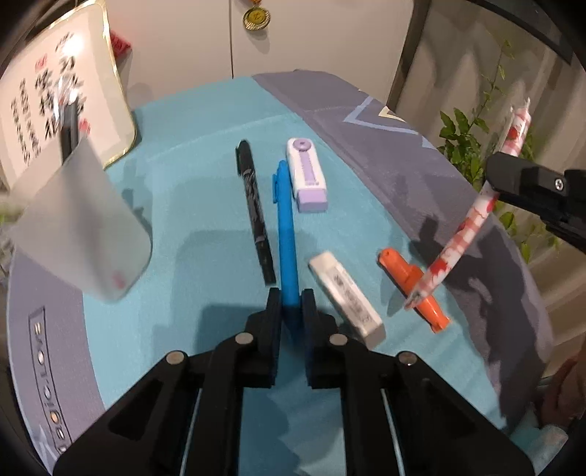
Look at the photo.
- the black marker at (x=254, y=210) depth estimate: 154 millimeters.
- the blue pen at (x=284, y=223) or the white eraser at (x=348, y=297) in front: The white eraser.
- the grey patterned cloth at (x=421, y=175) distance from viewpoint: 199 millimeters.
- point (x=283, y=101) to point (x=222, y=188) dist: 171 millimeters.
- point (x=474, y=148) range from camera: 308 millimeters.
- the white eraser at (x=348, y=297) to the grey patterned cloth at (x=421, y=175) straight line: 161 millimeters.
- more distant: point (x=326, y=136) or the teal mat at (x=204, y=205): Point (x=326, y=136).
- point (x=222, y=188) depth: 170 millimeters.
